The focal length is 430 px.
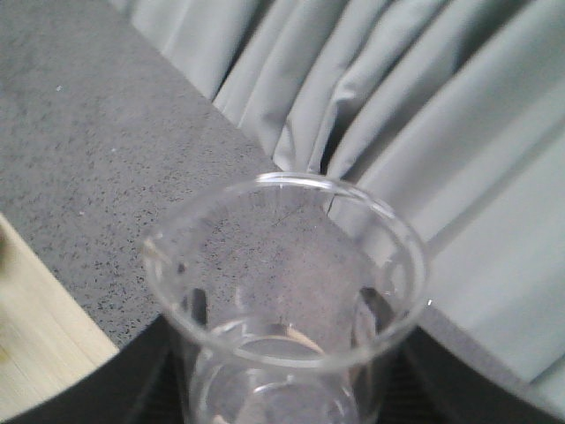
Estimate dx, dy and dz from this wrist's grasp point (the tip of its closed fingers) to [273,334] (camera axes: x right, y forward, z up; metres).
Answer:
(-0.005, 0.018, -0.009)

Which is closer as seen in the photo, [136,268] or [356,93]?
[136,268]

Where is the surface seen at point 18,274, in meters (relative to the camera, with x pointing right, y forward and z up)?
(-0.167, 0.273, -0.045)

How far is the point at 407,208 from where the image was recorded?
0.509 metres

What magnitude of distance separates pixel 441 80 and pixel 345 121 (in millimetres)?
108

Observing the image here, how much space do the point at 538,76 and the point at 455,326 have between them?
0.911 feet

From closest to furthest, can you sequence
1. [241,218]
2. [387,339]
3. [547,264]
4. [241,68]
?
[387,339] → [241,218] → [547,264] → [241,68]

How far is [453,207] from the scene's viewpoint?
48.7 centimetres

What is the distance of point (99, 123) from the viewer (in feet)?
1.462

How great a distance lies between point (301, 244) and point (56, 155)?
31.9 cm

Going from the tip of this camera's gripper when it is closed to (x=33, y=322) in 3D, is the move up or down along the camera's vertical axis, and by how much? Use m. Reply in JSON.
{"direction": "down", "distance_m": 0.039}

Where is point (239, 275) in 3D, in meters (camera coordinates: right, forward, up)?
(-0.017, 0.162, -0.027)

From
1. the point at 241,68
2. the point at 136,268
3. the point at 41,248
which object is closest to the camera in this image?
the point at 41,248

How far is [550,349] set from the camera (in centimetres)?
46.2

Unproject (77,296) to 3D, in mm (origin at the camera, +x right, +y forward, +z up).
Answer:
(-144, 301, -65)

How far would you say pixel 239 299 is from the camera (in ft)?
0.510

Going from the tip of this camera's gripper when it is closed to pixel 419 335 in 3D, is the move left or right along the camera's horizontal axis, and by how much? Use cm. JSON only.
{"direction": "right", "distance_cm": 2.7}

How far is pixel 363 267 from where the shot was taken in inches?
5.17

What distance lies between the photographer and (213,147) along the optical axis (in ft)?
1.705

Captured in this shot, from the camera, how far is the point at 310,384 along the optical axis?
87 millimetres

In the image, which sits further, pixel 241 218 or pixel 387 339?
pixel 241 218

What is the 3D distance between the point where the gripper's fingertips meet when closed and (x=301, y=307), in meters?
0.028

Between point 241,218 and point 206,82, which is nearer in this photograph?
point 241,218

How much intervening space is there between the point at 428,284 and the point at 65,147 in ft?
1.304

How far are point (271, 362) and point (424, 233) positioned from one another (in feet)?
1.477

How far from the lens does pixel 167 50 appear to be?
0.612 meters

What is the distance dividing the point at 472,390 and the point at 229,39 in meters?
0.554
